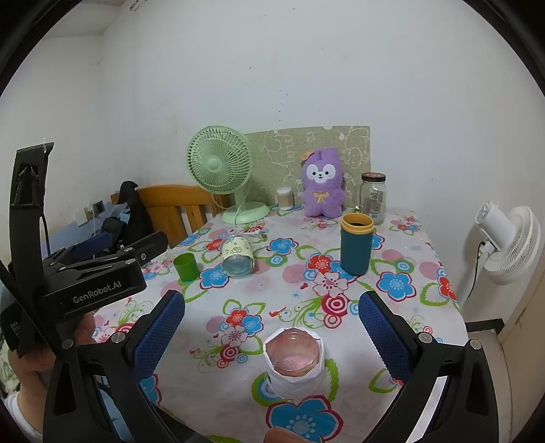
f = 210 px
Tell me: the purple plush toy located at [322, 169] or the cup located at [354, 231], which is nearer the camera? Reply in plain English. Between the purple plush toy located at [322, 169] and the cup located at [354, 231], the one closer to the camera is the cup.
I need the width of the purple plush toy located at [322, 169]. In cm, please. Reply in plain English. In reality, the purple plush toy located at [322, 169] is 12 centimeters wide.
Depth reading at the green fan located at [220, 162] (cm)? Reply in plain English. The green fan located at [220, 162] sits 56 centimeters from the camera.
